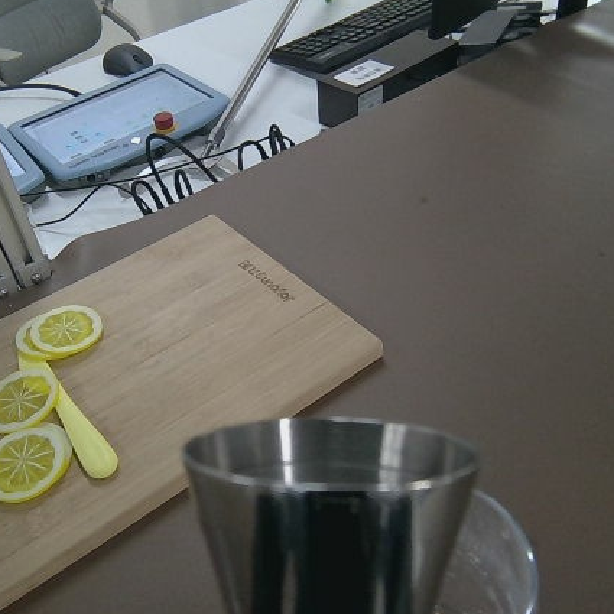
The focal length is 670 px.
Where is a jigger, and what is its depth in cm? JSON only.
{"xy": [333, 549], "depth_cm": 17.6}
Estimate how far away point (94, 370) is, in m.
0.52
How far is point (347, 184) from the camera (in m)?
0.71
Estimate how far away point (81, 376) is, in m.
0.52
